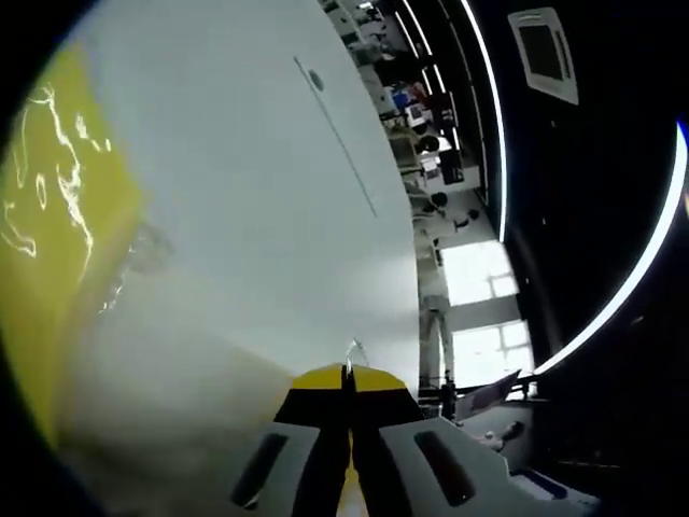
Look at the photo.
**Distance from the point at <293, 70> to the point at <500, 151>? Use cm. Digits only.**
463.7

**Distance from the point at <483, 193> to the point at <446, 265>? Use cm. Digits only.**
265.7

**Distance from the point at <258, 296> to the point at <394, 275>? Use cm. Digits only.**
36.4

**Looking at this photo, would you say the point at <500, 151> is nearer to the camera than the point at <258, 296>?**
No.

**Please tell me the depth of the point at <394, 275> as seen from the camera. Use cm. Digits only.**
45.7

**Tell me the distance between the camera and the point at <446, 265>. Use cm. Digits only.**
513.1

**What depth would a depth sensor at the camera report for the point at <308, 168>? Use cm. Digits only.**
19.9

**Quick one: depth of the point at <293, 70>? Use cm. Digits only.**
19.6

